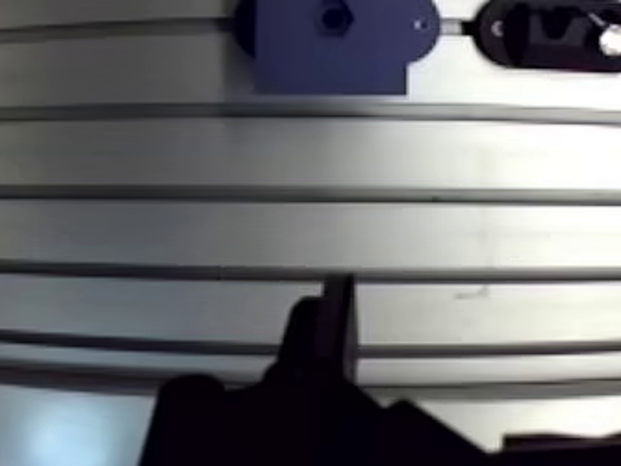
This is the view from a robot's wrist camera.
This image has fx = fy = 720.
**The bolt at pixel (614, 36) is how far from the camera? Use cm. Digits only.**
33.9

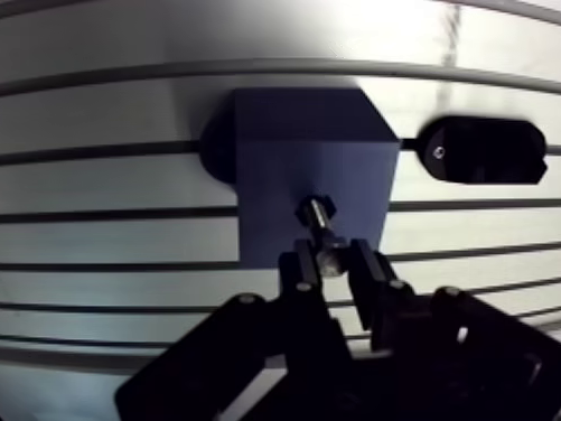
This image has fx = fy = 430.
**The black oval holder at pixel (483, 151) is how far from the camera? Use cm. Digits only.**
24.5

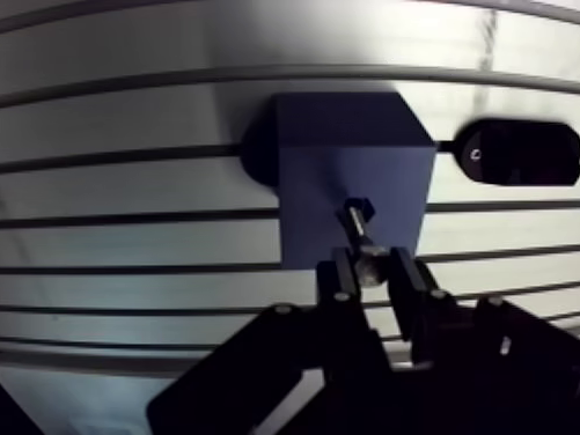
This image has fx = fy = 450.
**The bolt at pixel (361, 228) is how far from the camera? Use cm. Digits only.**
18.9

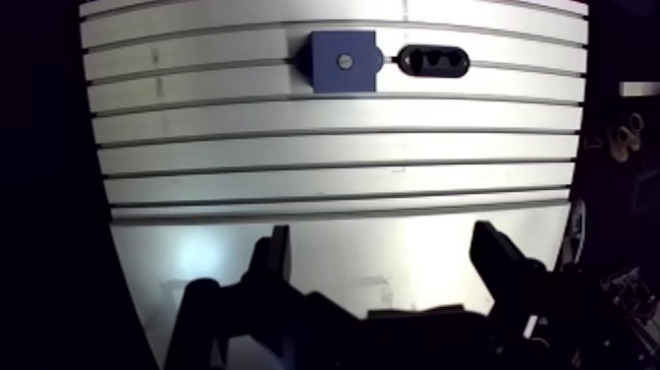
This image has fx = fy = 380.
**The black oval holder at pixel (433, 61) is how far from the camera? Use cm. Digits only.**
45.3

